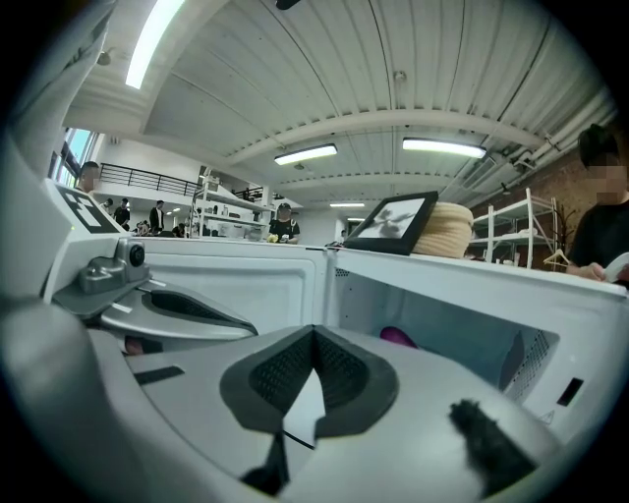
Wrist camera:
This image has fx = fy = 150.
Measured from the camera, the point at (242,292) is 0.217 metres away.
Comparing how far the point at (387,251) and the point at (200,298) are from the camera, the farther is the point at (387,251).
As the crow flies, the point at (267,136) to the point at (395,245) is 2.855 metres.
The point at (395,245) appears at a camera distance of 0.171 metres.
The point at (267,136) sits 2.057 metres from the camera.
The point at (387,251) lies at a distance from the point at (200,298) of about 0.208 metres.
